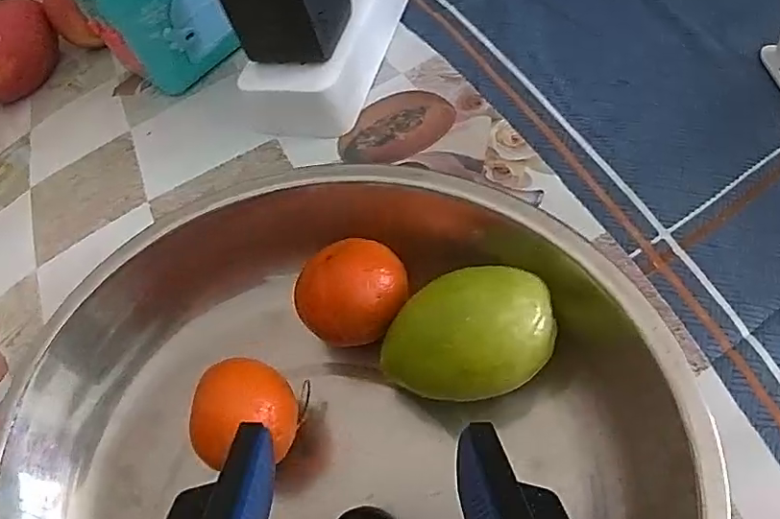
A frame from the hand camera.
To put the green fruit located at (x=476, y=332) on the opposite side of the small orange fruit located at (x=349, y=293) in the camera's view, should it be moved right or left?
left
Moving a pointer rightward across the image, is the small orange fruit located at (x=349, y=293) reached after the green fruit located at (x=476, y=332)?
no
